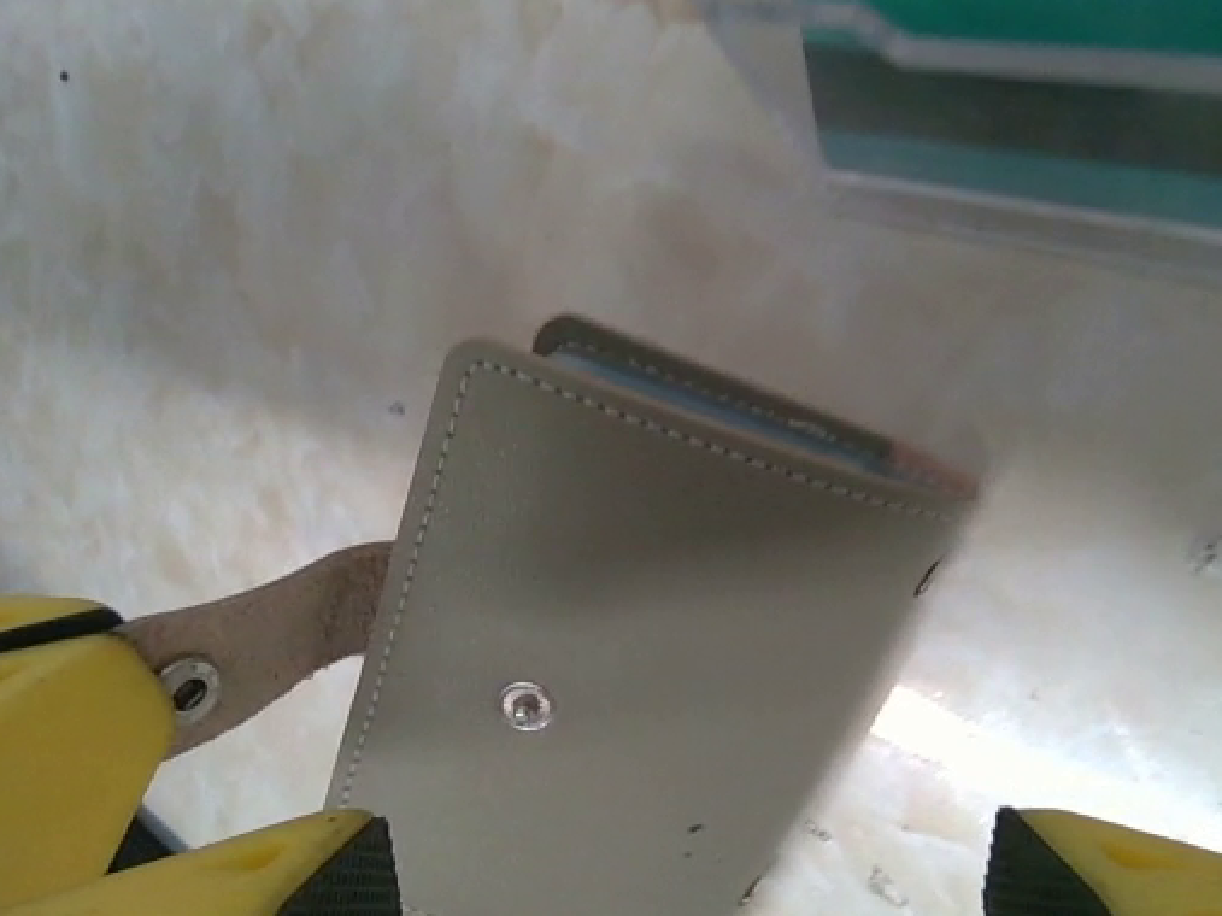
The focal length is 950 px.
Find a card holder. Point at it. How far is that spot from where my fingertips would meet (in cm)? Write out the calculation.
Where the fingertips would meet: at (693, 855), depth ~ 9.3 cm
Card holder: at (651, 594), depth ~ 13.9 cm
Forward = object depth - fingertip depth = 13.9 - 9.3 = 4.6 cm
Right of the fingertips ~ -0.6 cm
Down from the fingertips ~ -2.1 cm
Total distance = sqrt(forward**2 + right**2 + down**2) = sqrt(4.6**2 + (-0.6)**2 + (-2.1)**2) = 5.1 cm
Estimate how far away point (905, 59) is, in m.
0.123
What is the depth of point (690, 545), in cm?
13.6
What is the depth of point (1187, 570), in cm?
13.3
